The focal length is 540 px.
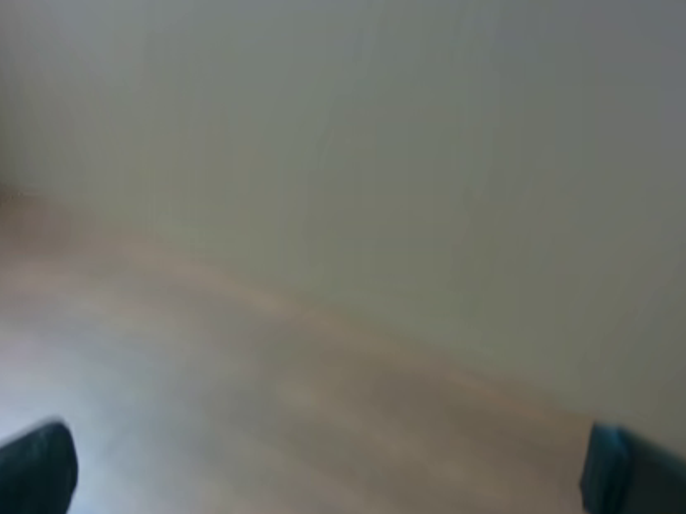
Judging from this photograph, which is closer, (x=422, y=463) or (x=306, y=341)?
(x=422, y=463)

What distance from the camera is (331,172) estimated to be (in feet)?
2.173

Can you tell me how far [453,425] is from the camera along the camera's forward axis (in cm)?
58.9

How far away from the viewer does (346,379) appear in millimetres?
634

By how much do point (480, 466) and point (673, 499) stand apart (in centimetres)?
51.5

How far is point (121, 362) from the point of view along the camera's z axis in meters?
0.613

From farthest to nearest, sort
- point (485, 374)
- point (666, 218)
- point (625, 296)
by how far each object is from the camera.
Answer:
point (485, 374), point (625, 296), point (666, 218)

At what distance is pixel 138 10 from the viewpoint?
2.257 ft

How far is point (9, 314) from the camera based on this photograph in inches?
26.03

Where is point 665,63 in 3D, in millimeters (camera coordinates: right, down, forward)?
(282, -169, 466)

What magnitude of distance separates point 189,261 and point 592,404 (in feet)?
1.910

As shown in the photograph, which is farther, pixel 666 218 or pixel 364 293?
pixel 364 293

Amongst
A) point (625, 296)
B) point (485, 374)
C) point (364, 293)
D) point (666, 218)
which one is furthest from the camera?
point (364, 293)

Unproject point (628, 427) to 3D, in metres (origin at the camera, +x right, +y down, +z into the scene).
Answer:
(0.333, 0.198, 0.625)

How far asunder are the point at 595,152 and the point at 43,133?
2.703 ft

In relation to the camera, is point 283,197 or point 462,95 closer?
point 462,95

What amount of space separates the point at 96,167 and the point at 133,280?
22.3cm

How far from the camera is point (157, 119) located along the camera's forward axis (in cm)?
75.2

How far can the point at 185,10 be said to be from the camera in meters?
0.655

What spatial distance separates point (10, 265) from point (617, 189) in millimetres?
778

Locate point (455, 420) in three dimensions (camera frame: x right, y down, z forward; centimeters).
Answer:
(12.5, 18.2, 59.6)

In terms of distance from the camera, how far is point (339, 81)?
1.992 ft

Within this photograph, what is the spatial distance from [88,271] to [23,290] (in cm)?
8.5
